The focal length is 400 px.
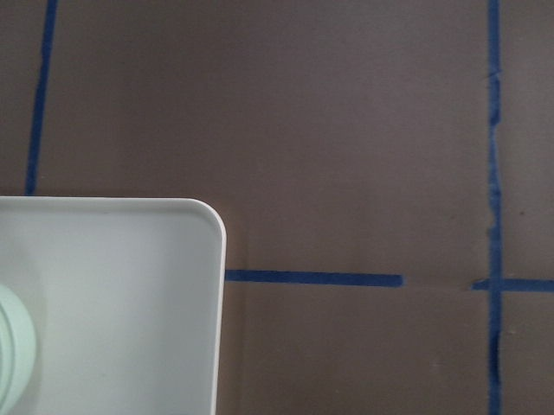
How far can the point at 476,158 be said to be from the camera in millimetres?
335

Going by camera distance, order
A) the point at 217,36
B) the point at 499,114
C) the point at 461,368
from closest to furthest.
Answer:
the point at 461,368 → the point at 499,114 → the point at 217,36

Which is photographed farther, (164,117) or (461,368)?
(164,117)

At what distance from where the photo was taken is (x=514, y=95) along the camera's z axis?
1.115ft

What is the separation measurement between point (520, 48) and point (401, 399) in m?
0.311

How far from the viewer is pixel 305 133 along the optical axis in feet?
1.140

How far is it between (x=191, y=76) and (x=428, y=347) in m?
0.306

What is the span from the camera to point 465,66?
345 millimetres

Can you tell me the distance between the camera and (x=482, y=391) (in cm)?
31.3

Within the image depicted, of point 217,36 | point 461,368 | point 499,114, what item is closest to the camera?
point 461,368

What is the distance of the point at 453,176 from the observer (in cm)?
33.5

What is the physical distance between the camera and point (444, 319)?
321mm

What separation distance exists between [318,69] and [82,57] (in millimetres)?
217

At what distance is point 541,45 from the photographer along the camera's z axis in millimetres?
344

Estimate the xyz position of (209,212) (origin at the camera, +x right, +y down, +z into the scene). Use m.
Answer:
(-0.057, 0.005, 0.337)

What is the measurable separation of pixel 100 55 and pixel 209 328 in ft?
0.870

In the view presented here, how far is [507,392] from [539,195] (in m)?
0.159

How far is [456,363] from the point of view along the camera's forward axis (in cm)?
31.7

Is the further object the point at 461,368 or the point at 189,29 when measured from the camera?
the point at 189,29

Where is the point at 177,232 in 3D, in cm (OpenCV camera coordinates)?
(-8.5, 2.2, 34.2)

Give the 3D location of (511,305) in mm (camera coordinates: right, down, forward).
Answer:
(187, 80, 320)

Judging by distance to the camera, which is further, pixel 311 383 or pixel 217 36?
pixel 217 36

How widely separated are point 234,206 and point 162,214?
6.2 centimetres
